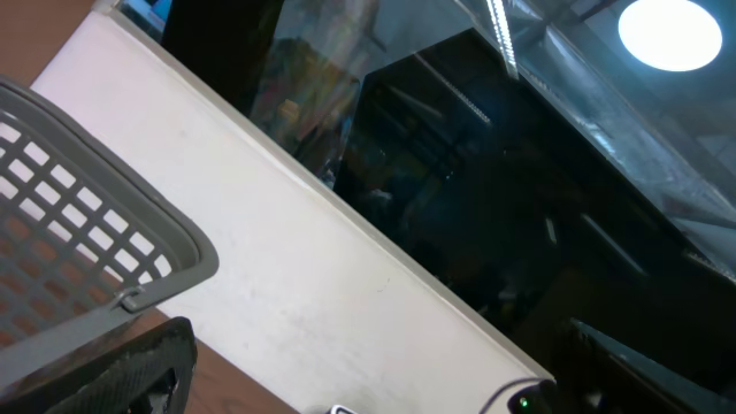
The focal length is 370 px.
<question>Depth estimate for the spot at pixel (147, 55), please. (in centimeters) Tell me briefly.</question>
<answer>Roughly 65.7 centimetres from the viewpoint.</answer>
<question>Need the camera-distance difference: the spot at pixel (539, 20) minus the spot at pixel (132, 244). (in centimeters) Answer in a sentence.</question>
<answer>I'd say 188.9 centimetres.</answer>
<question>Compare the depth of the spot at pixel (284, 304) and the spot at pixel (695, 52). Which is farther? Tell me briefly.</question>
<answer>the spot at pixel (695, 52)</answer>
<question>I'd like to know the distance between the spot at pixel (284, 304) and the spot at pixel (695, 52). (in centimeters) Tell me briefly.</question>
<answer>206.2 centimetres</answer>
